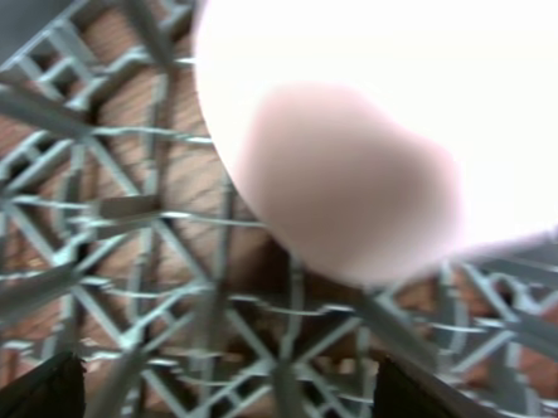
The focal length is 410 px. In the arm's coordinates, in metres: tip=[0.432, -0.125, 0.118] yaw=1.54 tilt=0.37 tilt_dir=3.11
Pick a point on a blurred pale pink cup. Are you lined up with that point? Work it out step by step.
Blurred pale pink cup: at (402, 113)
Where the gripper would land: (229, 278)
Error right in the picture ≈ 0.051 m
Error up in the picture ≈ 0.067 m
Picture right, in the arm's axes = (cos(yaw), sin(yaw)) = (cos(1.54), sin(1.54)) = (0.031, 1.000)
Picture up, in the arm's axes = (-sin(yaw), cos(yaw)) = (-1.000, 0.031)
Move = error right * picture right + error up * picture up = 0.051 * (0.031, 1.000) + 0.067 * (-1.000, 0.031) = (-0.065, 0.053) m
Target = tip + move = (0.432, -0.125) + (-0.065, 0.053) = (0.367, -0.072) m
Distance to move = sqrt((-0.065)^2 + 0.053^2) = 0.084 m
Lined up (within 0.02 m)? 0.084 >= 0.02, so no
